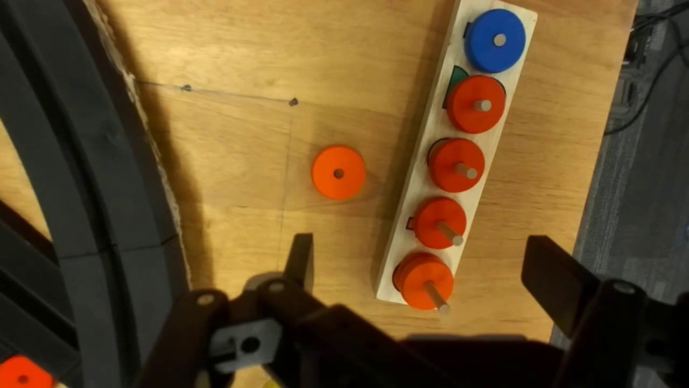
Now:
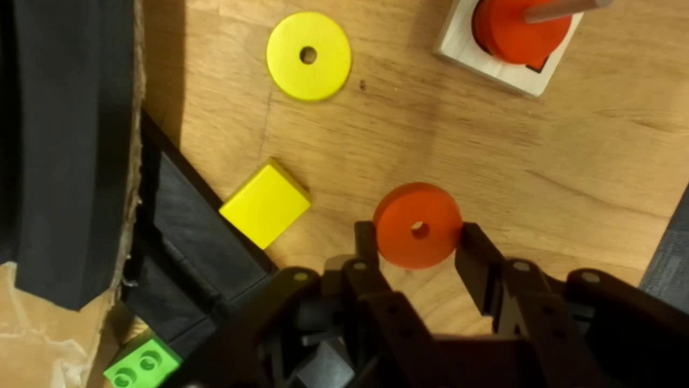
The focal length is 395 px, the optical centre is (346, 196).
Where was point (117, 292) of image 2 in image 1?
out of view
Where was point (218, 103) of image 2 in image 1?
hidden
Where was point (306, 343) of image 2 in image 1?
on the gripper
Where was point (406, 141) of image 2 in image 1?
hidden
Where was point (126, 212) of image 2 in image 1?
out of view
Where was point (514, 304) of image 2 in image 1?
on the gripper
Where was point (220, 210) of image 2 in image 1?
out of view
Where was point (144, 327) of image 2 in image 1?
out of view
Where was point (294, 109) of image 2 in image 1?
hidden
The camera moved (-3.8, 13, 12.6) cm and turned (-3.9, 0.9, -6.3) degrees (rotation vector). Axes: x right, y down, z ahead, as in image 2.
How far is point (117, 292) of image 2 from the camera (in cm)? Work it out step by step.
Same point in image 1: out of view, so can't triangulate
Estimated depth ≈ 17.1 cm
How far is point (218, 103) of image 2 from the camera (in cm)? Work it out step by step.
Same point in image 1: hidden, so can't triangulate
Estimated depth ≈ 18.1 cm
